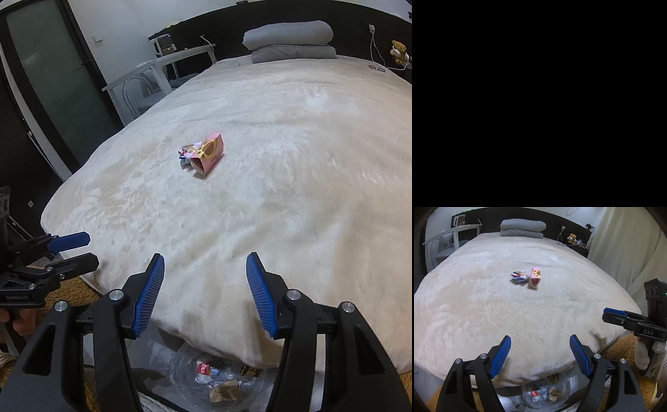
<question>Quick one: how much further out is the crumpled wrapper at (x=518, y=276) than the cream bed at (x=477, y=309) (centimeters)? Format: JSON</question>
<answer>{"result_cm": 7.7}</answer>
<question>Guess how far the small pink carton at (x=535, y=277) is from the lens. (in centimeters) Format: JSON</question>
<answer>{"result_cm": 25.2}</answer>
<question>From this vantage point, how far off is the spot at (x=516, y=363) (centimeters)? Format: JSON</question>
<answer>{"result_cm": 15.0}</answer>
<question>Could you work out the distance between the crumpled wrapper at (x=518, y=276) and the small pink carton at (x=535, y=277) (centimeters)? Format: JSON</question>
<answer>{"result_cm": 4.8}</answer>
<question>Need to know if the spot at (x=534, y=367) is further from the camera than the spot at (x=532, y=326). Format: JSON</question>
<answer>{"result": false}</answer>
